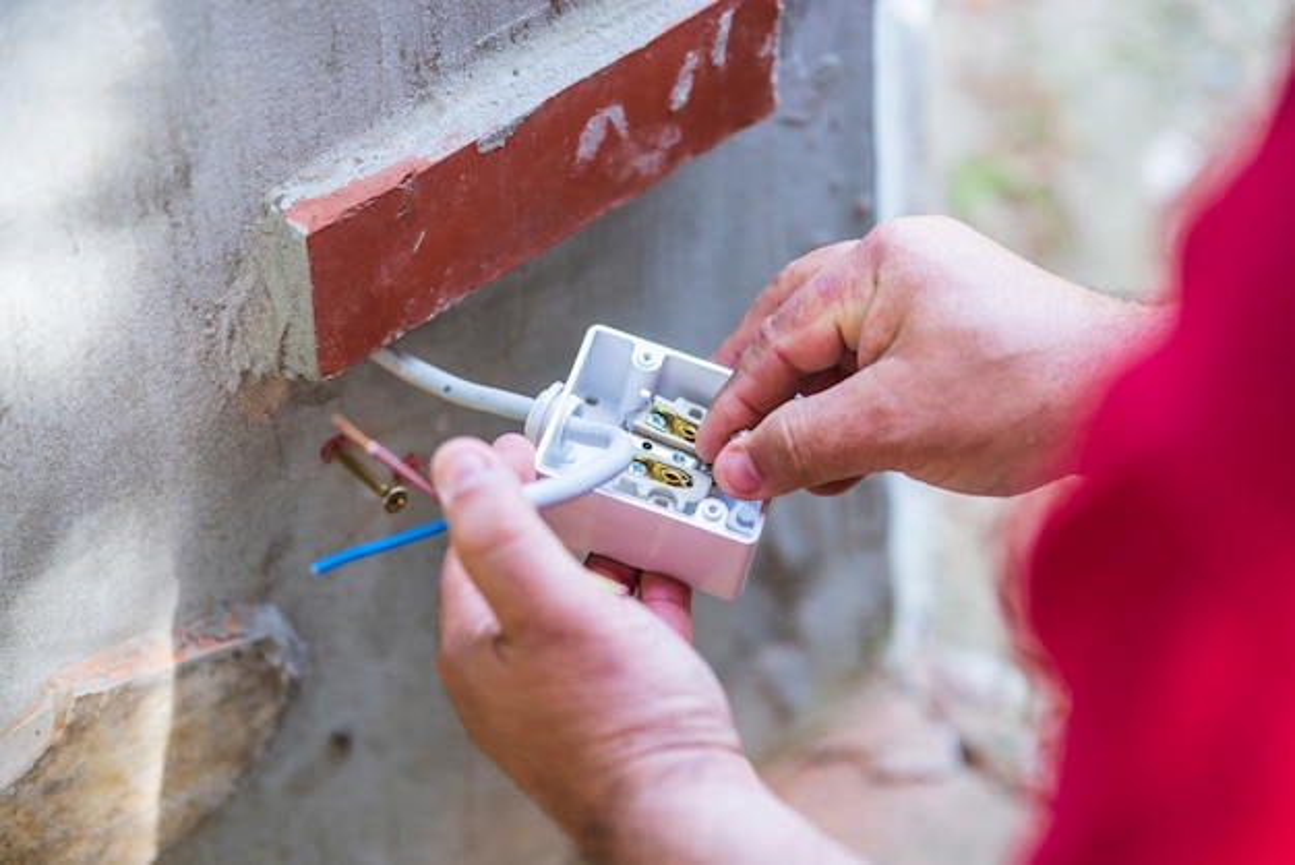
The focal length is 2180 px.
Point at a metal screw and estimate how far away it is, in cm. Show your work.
Location: (365, 474)
Opposite edges: (325, 441), (404, 505)
Span in pixels = √((404 - 325)² + (505 - 441)²) = 102 px
True span ≈ 3.1 cm
Distance from the camera = focal length × true span / span in pixels = 2180 × 3.1 / 102 = 66.3 cm
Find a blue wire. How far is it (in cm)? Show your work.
Location: (377, 547)
Opposite edges: (311, 568), (447, 524)
Span in pixels = √((447 - 311)² + (568 - 524)²) = 143 px
True span ≈ 4.1 cm
Distance from the camera = focal length × true span / span in pixels = 2180 × 4.1 / 143 = 62.5 cm
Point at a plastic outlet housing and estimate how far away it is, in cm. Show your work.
Location: (658, 470)
Opposite edges: (588, 332), (718, 597)
Span in pixels = √((718 - 588)² + (597 - 332)²) = 295 px
True span ≈ 8.8 cm
Distance from the camera = focal length × true span / span in pixels = 2180 × 8.8 / 295 = 65.0 cm
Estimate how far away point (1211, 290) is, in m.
0.46
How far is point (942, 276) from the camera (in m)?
0.64
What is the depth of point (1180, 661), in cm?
46.5
